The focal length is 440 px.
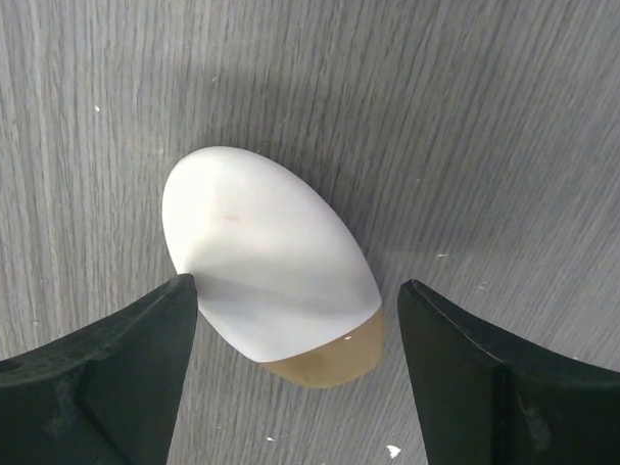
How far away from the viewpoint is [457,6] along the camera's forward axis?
0.127 metres

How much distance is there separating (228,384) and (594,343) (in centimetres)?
16.2

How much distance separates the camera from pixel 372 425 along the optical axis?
0.702 feet

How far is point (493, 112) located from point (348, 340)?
0.290 ft

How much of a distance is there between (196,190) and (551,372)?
0.345ft

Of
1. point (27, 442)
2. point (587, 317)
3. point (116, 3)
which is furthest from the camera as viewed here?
point (587, 317)

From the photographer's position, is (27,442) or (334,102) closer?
(27,442)

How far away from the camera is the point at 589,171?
0.498ft

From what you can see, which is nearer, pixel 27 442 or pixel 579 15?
pixel 27 442

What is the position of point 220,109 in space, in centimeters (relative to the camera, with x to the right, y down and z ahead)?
(-2.8, -3.9, 14.0)

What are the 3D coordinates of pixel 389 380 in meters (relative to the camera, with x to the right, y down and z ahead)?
(0.036, 0.067, 0.199)

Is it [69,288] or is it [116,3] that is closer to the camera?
[116,3]

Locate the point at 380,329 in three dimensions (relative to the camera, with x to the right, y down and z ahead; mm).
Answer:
(25, 34, 157)

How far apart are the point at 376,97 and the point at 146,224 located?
0.300ft

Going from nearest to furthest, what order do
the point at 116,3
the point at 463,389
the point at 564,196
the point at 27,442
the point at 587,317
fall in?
1. the point at 27,442
2. the point at 463,389
3. the point at 116,3
4. the point at 564,196
5. the point at 587,317

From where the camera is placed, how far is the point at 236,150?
0.454 ft

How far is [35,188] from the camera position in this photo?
15.2cm

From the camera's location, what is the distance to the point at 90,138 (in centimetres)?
14.4

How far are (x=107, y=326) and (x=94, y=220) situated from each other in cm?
7.5

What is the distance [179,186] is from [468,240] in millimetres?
105

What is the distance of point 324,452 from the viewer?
0.224 metres

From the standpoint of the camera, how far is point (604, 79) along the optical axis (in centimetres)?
13.7

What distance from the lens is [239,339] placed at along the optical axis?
154 millimetres
